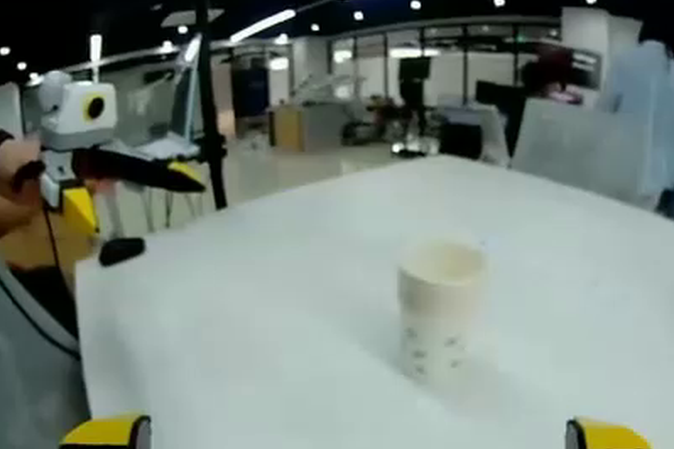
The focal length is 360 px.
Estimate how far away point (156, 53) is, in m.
4.827
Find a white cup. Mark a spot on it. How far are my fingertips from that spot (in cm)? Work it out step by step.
Where the fingertips would meet: pixel (381, 411), depth ≈ 12.8 cm
White cup: pixel (428, 306), depth ≈ 26.8 cm
Forward = object depth − fingertip depth = 26.8 − 12.8 = 14.0 cm
Right of the fingertips ≈ 4.7 cm
Down from the fingertips ≈ -2.4 cm
Total distance = √(forward² + right² + down²) = √(14.0² + 4.7² + (-2.4)²) = 15.0 cm
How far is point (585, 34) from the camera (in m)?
3.316
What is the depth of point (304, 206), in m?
0.748
